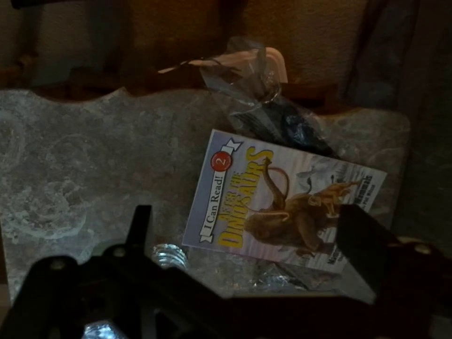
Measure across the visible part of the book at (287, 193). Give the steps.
Physical size ≈ 15.3 cm
Endpoints: (271, 260), (298, 150)
Size in pixels = √((298 − 271)² + (260 − 150)²) = 113 px
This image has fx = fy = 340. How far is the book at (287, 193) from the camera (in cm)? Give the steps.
Depth = focal length × physical size / size in pixels = 340 × 15.3 / 113 = 46.0 cm
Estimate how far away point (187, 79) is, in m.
0.578
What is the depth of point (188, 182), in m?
0.463
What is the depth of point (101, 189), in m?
0.476
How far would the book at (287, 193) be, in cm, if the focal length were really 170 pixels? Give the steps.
Depth = focal length × physical size / size in pixels = 170 × 15.3 / 113 = 23.0 cm
